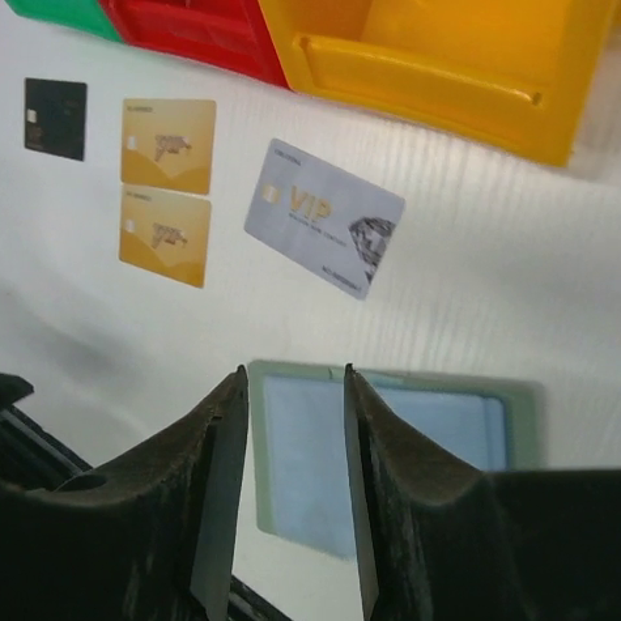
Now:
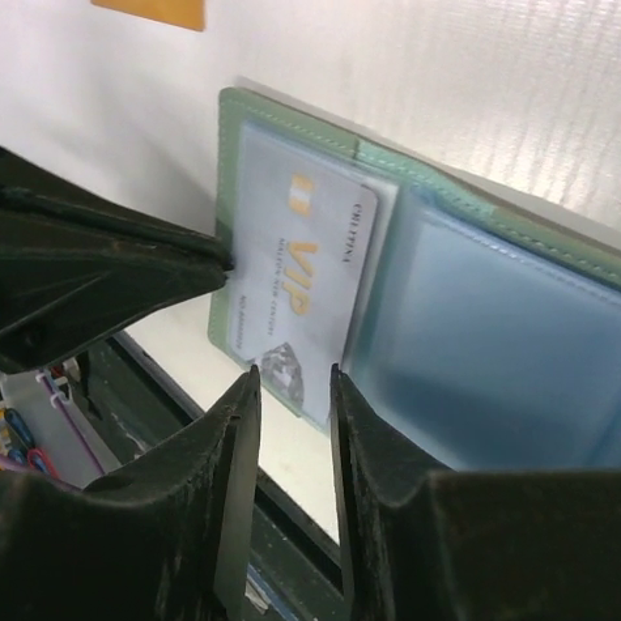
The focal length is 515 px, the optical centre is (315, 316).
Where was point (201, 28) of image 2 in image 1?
[200, 286]
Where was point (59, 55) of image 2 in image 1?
[83, 283]
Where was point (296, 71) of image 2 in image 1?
[258, 315]
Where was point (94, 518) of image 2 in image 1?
on the gripper
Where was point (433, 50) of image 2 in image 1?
[326, 315]
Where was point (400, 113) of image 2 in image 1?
[312, 340]
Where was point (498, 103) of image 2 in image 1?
[355, 339]
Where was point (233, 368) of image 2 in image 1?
hidden
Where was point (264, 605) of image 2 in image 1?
out of view
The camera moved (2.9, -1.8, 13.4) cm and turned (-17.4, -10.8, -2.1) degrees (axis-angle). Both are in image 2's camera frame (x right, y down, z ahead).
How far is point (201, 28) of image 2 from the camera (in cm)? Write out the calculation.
In image 1: (200, 286)
Lens distortion: small
With the camera's turn undone = (200, 286) rotated by (17.4, 10.8, 2.1) degrees = (300, 121)
Parallax in x = 300 - 201 = 99 px
Pixels from centre = 300 - 315 = -15 px
Depth = (focal length * move right - pixels from centre * move ahead) / parallax = (515 * 2.9 - (-15) * 13.4) / 99 = (1493.5 - (-201)) / 99 = 1694.5 / 99 = 17.1 cm
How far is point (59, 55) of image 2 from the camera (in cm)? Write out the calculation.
In image 1: (83, 283)
Lens distortion: small
With the camera's turn undone = (83, 283) rotated by (17.4, 10.8, 2.1) degrees = (185, 118)
Parallax in x = 185 - 59 = 126 px
Pixels from centre = 185 - 315 = -130 px
Depth = (focal length * move right - pixels from centre * move ahead) / parallax = (515 * 2.9 - (-130) * 13.4) / 126 = (1493.5 - (-1742)) / 126 = 3235.5 / 126 = 25.7 cm
